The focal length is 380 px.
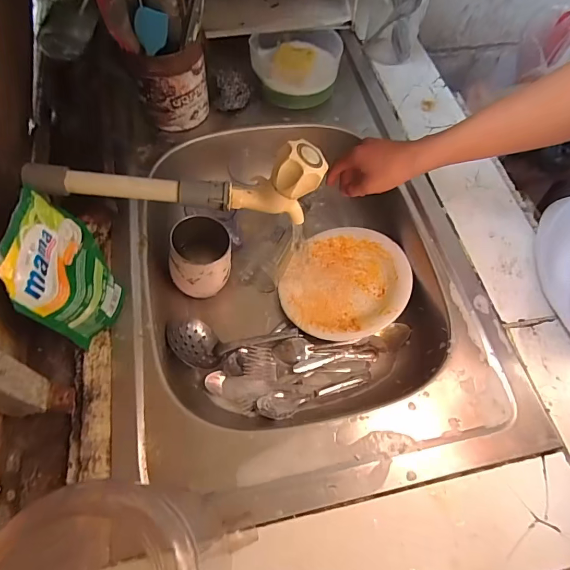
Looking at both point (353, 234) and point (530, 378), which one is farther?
point (353, 234)

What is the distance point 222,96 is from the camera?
2.058ft

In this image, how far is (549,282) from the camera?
0.491 m

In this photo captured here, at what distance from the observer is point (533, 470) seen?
0.398 m

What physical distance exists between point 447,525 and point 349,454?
11.0 centimetres

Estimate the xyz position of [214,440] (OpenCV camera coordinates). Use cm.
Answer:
(-7.4, 16.3, 40.2)

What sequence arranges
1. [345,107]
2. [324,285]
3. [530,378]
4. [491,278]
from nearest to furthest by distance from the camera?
[530,378]
[491,278]
[324,285]
[345,107]

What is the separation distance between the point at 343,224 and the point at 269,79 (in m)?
0.267

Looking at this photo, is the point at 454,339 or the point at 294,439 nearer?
the point at 294,439

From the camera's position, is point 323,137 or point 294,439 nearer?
point 294,439

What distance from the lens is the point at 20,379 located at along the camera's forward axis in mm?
318

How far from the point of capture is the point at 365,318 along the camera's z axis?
0.548 metres

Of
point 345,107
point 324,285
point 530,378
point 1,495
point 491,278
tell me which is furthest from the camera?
point 345,107

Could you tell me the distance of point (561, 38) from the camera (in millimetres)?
930

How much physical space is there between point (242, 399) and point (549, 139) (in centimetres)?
47.0

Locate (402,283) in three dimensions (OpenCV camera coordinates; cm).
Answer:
(16.9, -0.3, 55.5)

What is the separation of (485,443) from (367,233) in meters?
0.338

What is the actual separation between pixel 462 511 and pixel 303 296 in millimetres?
331

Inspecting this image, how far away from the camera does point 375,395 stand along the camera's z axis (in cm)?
52.3

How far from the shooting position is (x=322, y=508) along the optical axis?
37.5cm

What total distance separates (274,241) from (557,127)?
15.63 inches

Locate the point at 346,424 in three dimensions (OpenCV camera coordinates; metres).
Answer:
(0.066, 0.150, 0.415)

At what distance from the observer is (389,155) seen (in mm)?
482
